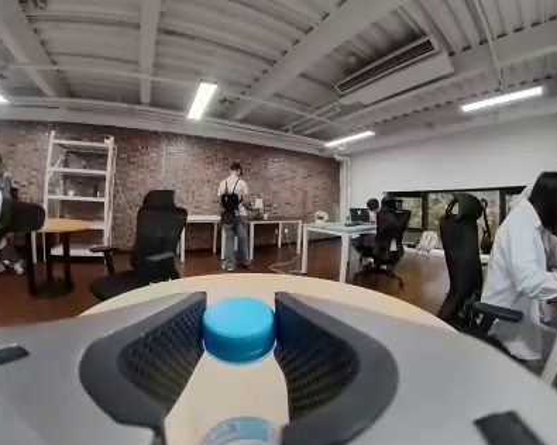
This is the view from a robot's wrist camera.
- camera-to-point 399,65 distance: 2.03 metres.
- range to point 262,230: 5.07 metres.
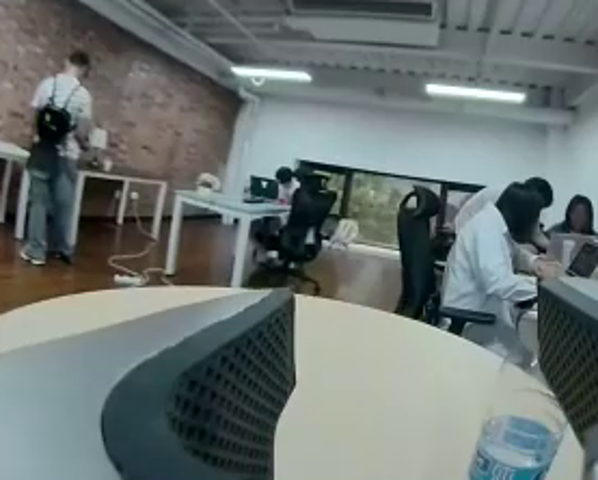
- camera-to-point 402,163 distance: 5.02 metres.
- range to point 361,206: 5.89 metres.
